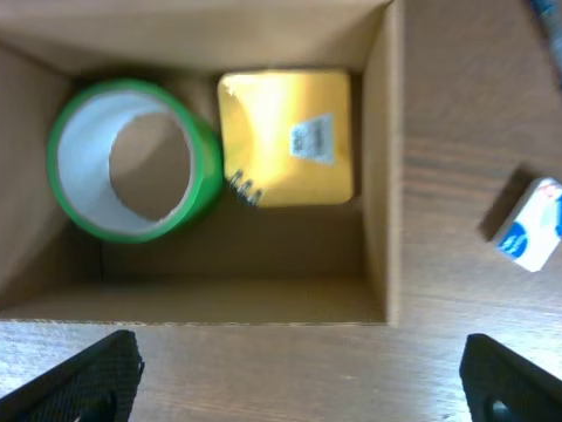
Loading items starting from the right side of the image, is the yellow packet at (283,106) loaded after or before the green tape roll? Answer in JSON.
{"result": "before"}

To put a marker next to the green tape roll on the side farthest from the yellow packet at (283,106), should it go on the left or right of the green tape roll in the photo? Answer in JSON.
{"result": "left"}

